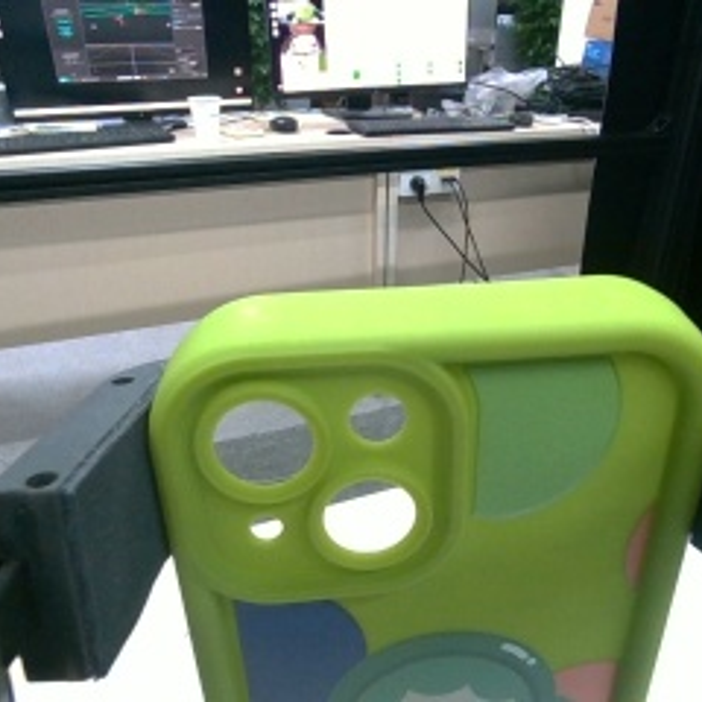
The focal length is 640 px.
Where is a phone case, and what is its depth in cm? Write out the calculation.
Pixel: (431, 525)
Endpoints: (159, 488), (700, 488)
Size in the image = 700 - 159 = 541 px
Physical size ≈ 7.2 cm
Distance = focal length · physical size / size in the image = 640 · 7.2 / 541 = 8.5 cm
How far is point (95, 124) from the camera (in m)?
1.647
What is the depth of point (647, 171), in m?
1.326
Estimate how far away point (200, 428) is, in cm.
7.8
